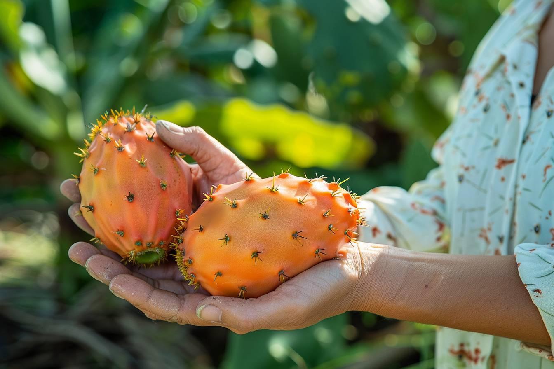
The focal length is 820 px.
the orange prickly pear fruit seen at column 264, row 233 span across (cm) = 6.0
length of the orange prickly pear fruit seen at column 264, row 233 (cm) = 10.0
